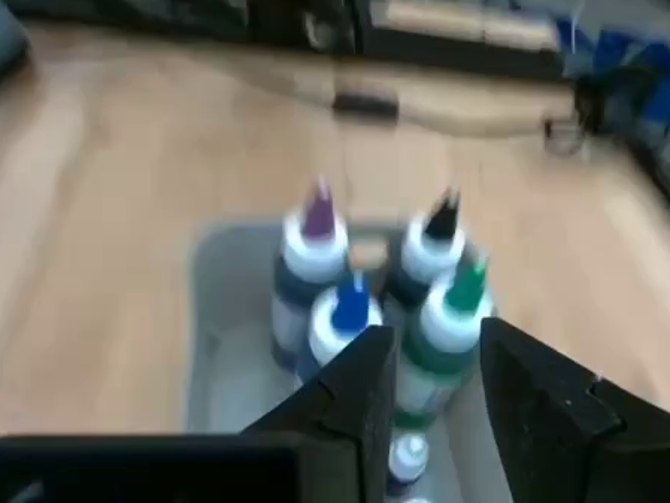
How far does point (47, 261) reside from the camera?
307mm

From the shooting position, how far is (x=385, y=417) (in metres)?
0.08

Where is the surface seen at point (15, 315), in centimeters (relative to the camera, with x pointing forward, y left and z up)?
(28.1, 17.1, -3.5)

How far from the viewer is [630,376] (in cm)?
29.4

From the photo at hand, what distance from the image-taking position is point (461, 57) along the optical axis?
0.52 meters

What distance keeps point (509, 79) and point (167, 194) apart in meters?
0.39

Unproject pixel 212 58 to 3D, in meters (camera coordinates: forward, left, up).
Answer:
(0.479, 0.115, 0.184)

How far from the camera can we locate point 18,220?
0.33m

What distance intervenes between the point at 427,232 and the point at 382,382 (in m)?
0.14

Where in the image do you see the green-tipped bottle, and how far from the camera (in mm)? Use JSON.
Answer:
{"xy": [451, 318], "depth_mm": 189}

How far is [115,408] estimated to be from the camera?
253 millimetres

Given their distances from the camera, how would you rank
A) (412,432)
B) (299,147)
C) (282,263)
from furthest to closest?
(299,147) → (412,432) → (282,263)

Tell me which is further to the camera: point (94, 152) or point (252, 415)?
point (94, 152)

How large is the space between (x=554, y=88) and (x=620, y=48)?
2.13 m

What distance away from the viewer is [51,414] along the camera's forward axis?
0.816 ft

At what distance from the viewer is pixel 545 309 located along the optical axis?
12.74 inches

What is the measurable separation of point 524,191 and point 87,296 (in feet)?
1.10

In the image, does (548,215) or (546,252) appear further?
(548,215)
